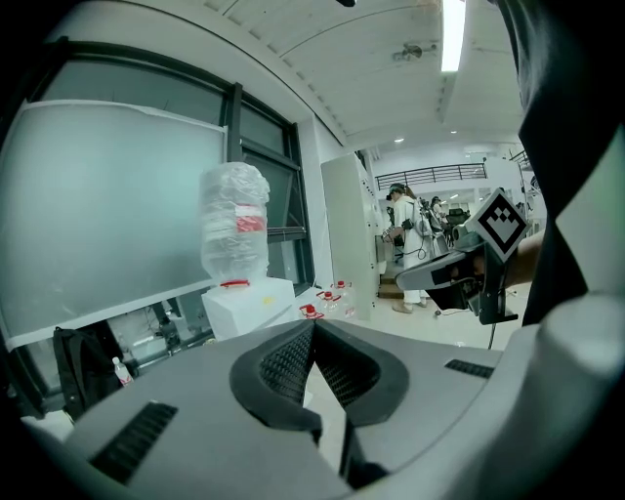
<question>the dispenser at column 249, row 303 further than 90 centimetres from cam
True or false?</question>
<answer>false</answer>
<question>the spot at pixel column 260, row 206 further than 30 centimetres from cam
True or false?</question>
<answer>true</answer>
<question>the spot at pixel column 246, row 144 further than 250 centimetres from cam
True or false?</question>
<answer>false</answer>
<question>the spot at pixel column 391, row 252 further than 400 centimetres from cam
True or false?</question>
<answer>false</answer>
